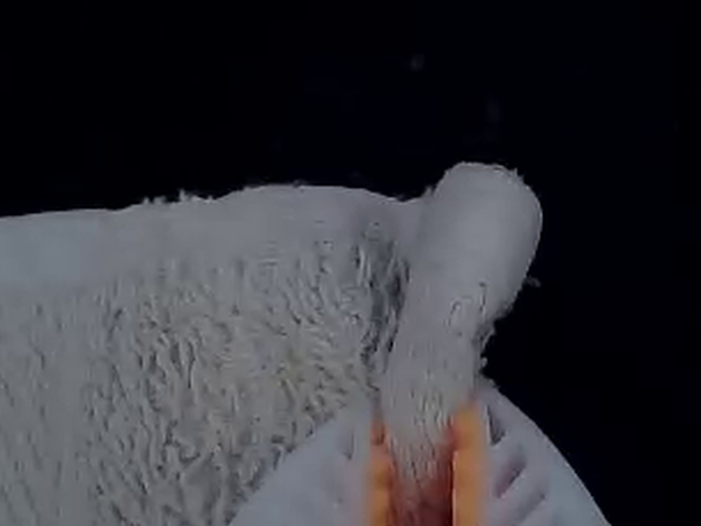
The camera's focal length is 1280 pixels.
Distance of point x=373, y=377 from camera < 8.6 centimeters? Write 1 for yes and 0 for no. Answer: 0
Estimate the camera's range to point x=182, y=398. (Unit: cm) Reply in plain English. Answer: The distance between the lens and point x=182, y=398 is 12.7 centimeters.
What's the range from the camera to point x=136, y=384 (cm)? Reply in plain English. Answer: In camera coordinates, point x=136, y=384 has a depth of 12.9 centimeters.
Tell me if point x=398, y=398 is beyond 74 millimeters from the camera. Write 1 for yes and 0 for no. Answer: 1
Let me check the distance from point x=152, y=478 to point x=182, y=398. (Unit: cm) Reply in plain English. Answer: The segment joining point x=152, y=478 and point x=182, y=398 has a length of 0.9 centimeters.
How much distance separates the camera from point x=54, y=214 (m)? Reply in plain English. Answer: The camera sees point x=54, y=214 at a depth of 0.136 meters.
